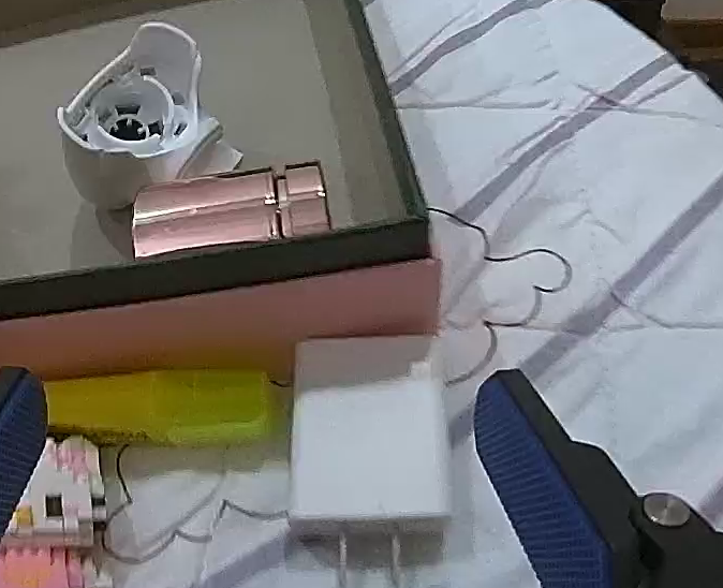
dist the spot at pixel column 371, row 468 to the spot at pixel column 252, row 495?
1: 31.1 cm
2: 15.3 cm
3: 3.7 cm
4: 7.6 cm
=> 3
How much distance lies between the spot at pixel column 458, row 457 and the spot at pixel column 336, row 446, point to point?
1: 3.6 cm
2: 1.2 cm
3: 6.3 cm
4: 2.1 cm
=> 1
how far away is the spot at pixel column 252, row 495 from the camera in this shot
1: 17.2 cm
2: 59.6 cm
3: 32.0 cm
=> 1
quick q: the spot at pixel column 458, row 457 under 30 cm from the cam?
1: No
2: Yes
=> 2
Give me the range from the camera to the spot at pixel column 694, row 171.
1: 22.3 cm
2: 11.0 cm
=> 1
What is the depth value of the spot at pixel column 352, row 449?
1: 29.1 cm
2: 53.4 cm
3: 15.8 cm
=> 3
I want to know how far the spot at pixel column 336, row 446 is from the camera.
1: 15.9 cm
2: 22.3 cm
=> 1
